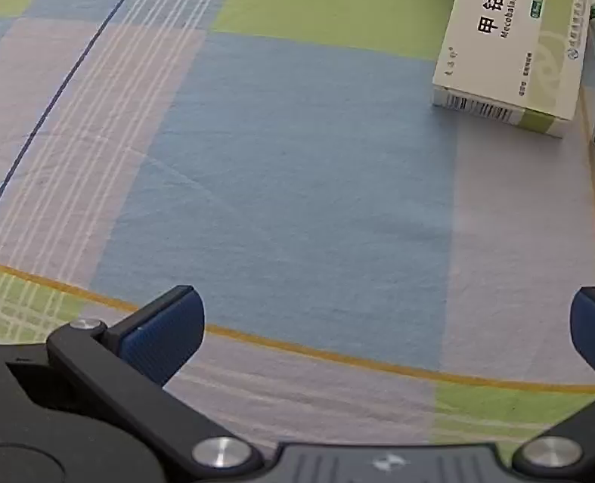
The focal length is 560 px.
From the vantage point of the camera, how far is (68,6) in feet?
1.124

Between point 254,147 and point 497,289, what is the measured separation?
5.15 inches

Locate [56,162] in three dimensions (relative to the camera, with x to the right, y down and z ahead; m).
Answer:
(-0.126, -0.037, 0.278)

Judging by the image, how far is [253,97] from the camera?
0.291m

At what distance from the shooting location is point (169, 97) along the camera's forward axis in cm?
29.5

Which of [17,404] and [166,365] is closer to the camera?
[17,404]

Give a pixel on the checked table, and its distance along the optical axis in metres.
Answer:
(263,158), 0.272 metres

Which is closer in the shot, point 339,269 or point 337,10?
point 339,269

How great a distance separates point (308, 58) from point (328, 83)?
23mm

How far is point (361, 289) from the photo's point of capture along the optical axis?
0.772 ft

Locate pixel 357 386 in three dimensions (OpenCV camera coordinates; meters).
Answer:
(0.021, 0.056, 0.216)

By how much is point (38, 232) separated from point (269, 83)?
142 mm

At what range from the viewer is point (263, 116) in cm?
28.4

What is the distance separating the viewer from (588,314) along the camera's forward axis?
116mm

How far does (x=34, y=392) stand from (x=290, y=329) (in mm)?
143

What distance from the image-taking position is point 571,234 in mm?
239

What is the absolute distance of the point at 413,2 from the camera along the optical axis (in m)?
0.326

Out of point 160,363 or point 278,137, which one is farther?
point 278,137
